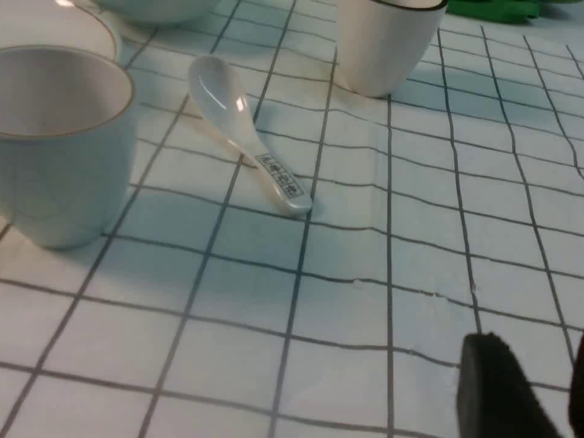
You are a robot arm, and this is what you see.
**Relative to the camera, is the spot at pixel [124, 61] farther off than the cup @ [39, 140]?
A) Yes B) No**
A)

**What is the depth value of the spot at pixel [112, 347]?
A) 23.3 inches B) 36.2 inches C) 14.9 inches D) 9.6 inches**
D)

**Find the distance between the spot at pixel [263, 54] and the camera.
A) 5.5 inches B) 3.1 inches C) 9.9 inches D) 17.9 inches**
D)

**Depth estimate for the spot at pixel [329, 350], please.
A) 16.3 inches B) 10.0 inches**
B)

